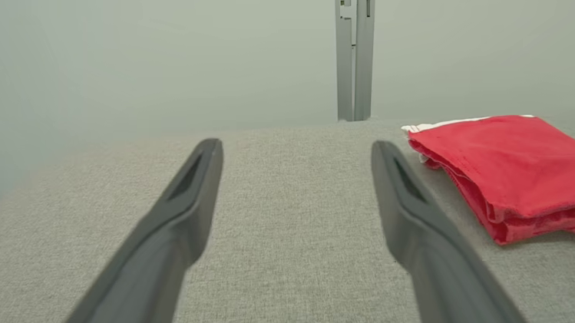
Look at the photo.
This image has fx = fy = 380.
What's the z-distance of the point at (474, 139) from the camera, in cm? Answer in a sentence.
Answer:
Its depth is about 34.9 cm.
Is it the case that the point at (74, 280) lies farther from the camera than the point at (495, 95)? (Y/N)
Answer:
N.
is the point at (400, 176) further away than 7 cm from cam
(Y/N)
Answer:
Y.
